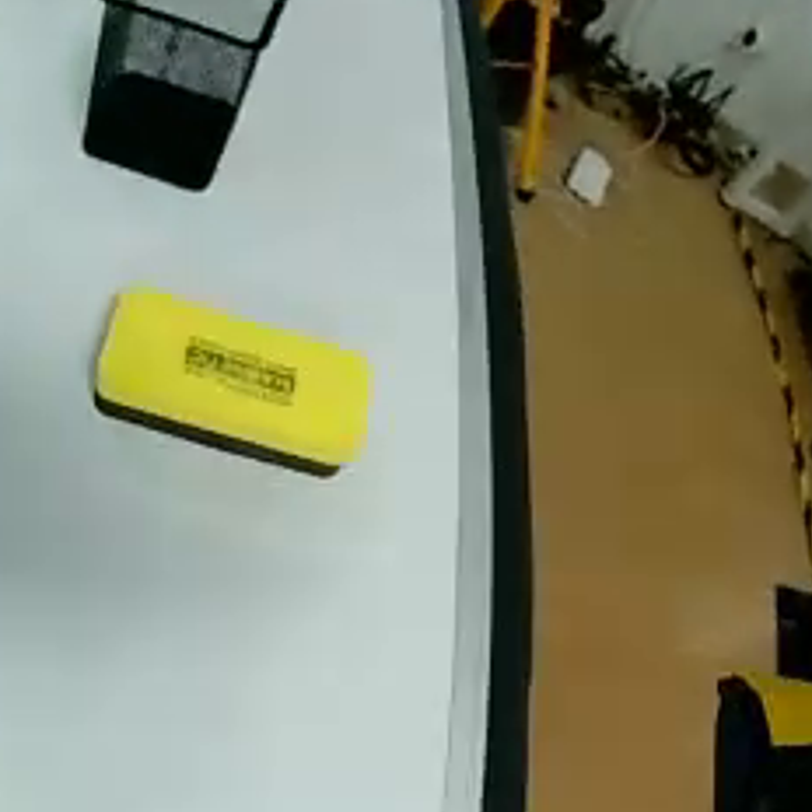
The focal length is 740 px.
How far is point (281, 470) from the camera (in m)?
0.307
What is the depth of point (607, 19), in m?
2.360
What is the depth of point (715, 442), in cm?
158.9
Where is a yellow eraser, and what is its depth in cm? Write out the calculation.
Position in the image: (187, 369)
Opposite edges: (106, 346), (364, 422)
Span in the image = √((364 - 106)² + (422 - 346)²) = 269 px
Real span ≈ 10.8 cm
Depth = focal length × real span / span in the image = 740 × 10.8 / 269 = 29.7 cm
